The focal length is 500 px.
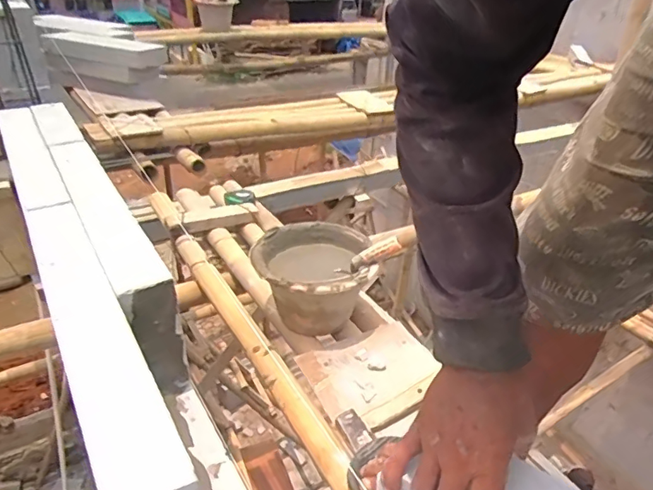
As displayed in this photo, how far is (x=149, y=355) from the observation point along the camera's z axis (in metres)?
0.671

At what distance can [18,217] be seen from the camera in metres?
1.361

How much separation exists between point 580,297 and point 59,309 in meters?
0.572

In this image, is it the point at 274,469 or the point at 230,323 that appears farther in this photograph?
the point at 274,469

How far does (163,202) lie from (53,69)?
1.068 m

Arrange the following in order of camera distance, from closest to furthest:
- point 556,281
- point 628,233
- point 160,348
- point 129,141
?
point 628,233
point 556,281
point 160,348
point 129,141

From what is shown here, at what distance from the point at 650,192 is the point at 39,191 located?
34.22 inches

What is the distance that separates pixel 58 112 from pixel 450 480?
1254 millimetres

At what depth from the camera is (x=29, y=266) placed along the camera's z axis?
1452 millimetres

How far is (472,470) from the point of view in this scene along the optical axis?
1.123ft

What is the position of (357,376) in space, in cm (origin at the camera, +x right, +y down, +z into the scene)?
(5.7, 24.5, 92.4)

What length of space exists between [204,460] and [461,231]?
0.486 meters

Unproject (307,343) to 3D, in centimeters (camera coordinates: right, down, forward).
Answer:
(-3.9, 20.0, 100.6)

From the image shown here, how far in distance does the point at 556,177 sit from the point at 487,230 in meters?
0.194

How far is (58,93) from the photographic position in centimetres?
227.2

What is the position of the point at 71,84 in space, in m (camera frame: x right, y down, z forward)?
(-1.196, -0.752, 2.380)

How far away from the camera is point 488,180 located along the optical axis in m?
0.362

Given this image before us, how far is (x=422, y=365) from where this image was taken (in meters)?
0.924

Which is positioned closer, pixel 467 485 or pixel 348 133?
pixel 467 485

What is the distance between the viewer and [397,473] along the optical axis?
37.7 cm

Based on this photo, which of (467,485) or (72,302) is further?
(72,302)

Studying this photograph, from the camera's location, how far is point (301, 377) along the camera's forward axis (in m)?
0.921

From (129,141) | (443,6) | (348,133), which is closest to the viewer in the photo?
(443,6)
